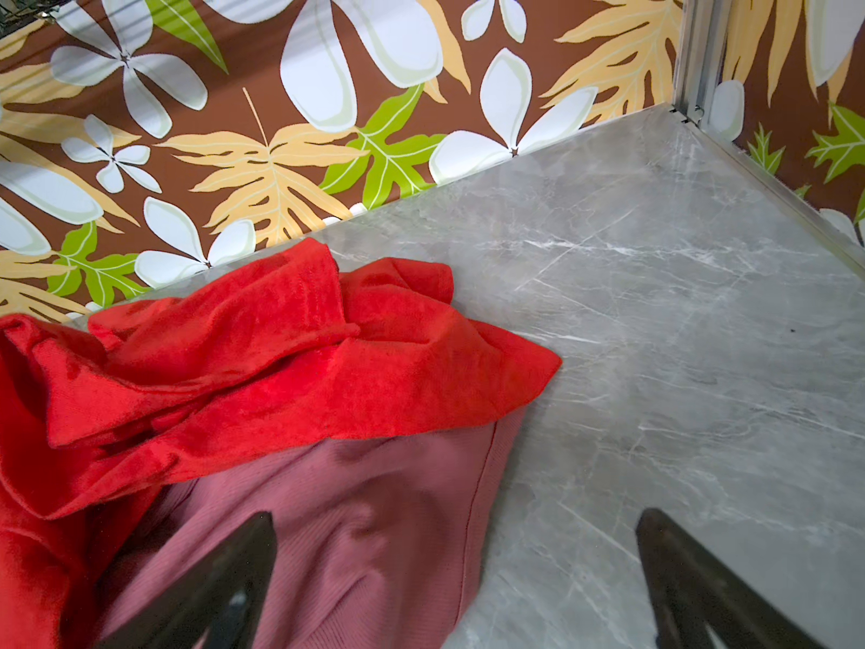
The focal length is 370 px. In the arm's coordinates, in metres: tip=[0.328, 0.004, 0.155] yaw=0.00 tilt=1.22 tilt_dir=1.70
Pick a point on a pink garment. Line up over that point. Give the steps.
Pink garment: pixel (380, 508)
Going straight down, the gripper lands at: (534, 603)
Offset right in the picture ≈ -0.053 m
Offset up in the picture ≈ 0.026 m
Picture right, in the arm's axes = (cos(yaw), sin(yaw)) = (cos(0.00), sin(0.00)) = (1.000, 0.000)
Picture up, in the arm's axes = (-sin(yaw), cos(yaw)) = (0.000, 1.000)
Move = offset right * picture right + offset up * picture up = -0.053 * (1.000, 0.000) + 0.026 * (0.000, 1.000) = (-0.053, 0.026) m
New position = tip + move = (0.328, 0.004) + (-0.053, 0.026) = (0.275, 0.030) m
Length of the move = sqrt((-0.053)^2 + 0.026^2) = 0.059 m
Lined up before the move (within 0.02 m)? 0.059 >= 0.02, so no
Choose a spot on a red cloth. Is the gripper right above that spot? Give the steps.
Red cloth: pixel (297, 355)
Going straight down, the gripper lands at: (534, 603)
Offset right in the picture ≈ -0.084 m
Offset up in the picture ≈ 0.083 m
Picture right, in the arm's axes = (cos(yaw), sin(yaw)) = (cos(0.00), sin(0.00)) = (1.000, 0.000)
Picture up, in the arm's axes = (-sin(yaw), cos(yaw)) = (0.000, 1.000)
Move = offset right * picture right + offset up * picture up = -0.084 * (1.000, 0.000) + 0.083 * (0.000, 1.000) = (-0.084, 0.083) m
New position = tip + move = (0.328, 0.004) + (-0.084, 0.083) = (0.244, 0.087) m
Length of the move = sqrt((-0.084)^2 + 0.083^2) = 0.118 m
Lined up (within 0.02 m)? 0.118 >= 0.02, so no
